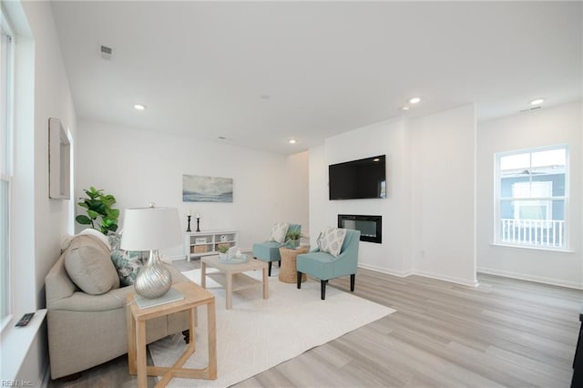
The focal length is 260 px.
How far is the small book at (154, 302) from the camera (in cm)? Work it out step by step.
Opposite edges: (136, 302), (183, 294)
Real size parallel to the image plane ~ 30.8 cm
Size in pixels = sqrt((183 - 136)**2 + (302 - 294)**2) = 48 px
Depth = focal length * real size / size in pixels = 260 * 30.8 / 48 = 166.8 cm
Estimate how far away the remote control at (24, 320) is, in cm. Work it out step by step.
Opposite edges: (32, 312), (19, 327)
Real size parallel to the image plane ~ 11.6 cm
Size in pixels = sqrt((32 - 19)**2 + (327 - 312)**2) = 20 px
Depth = focal length * real size / size in pixels = 260 * 11.6 / 20 = 150.8 cm
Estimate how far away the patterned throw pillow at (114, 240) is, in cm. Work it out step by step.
Opposite edges: (114, 231), (114, 250)
Real size parallel to the image plane ~ 20.9 cm
Size in pixels = 250 - 231 = 19 px
Depth = focal length * real size / size in pixels = 260 * 20.9 / 19 = 286.0 cm
